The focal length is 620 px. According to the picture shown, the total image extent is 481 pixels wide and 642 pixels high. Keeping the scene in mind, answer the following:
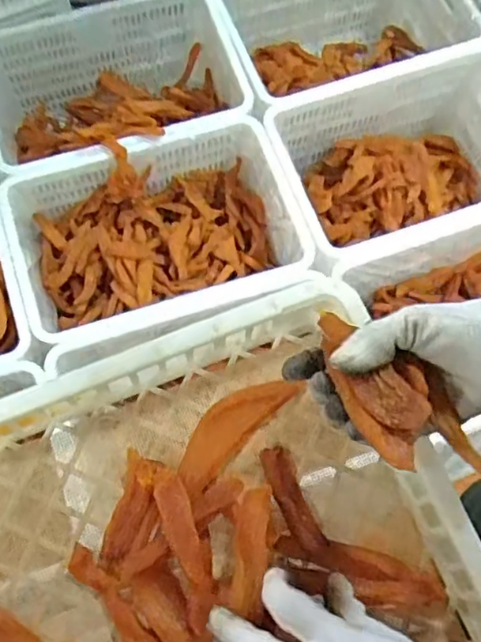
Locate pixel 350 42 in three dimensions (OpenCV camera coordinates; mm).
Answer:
(288, -733, 1671)

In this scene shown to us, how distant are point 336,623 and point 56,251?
1.085 m

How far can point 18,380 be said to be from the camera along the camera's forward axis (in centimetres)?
107.0

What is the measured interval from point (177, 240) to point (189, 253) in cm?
3.8

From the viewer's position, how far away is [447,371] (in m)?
0.394

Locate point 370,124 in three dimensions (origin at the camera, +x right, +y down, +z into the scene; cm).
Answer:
(29.4, -44.5, 143.3)

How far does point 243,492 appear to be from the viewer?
0.435 metres

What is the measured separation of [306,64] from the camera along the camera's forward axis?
4.923ft

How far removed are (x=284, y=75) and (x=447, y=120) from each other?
15.25 inches

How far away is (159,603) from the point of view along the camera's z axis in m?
0.421

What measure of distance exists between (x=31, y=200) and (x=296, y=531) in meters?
1.033

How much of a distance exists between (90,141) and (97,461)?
917 mm

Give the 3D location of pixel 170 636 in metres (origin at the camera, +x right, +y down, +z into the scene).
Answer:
(-0.048, 0.215, 0.409)

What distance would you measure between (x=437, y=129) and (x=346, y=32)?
0.400 m

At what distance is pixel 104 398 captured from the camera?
1.519 ft

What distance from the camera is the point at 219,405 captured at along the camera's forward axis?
46.7 centimetres

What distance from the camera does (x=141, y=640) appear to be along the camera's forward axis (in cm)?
41.0

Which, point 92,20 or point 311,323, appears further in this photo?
point 92,20

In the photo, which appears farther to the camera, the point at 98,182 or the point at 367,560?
the point at 98,182

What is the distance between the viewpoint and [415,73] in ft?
4.310

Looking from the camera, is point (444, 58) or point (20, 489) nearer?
point (20, 489)

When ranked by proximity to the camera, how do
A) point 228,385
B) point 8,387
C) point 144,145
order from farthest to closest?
1. point 144,145
2. point 8,387
3. point 228,385

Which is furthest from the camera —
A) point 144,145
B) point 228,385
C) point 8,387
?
point 144,145
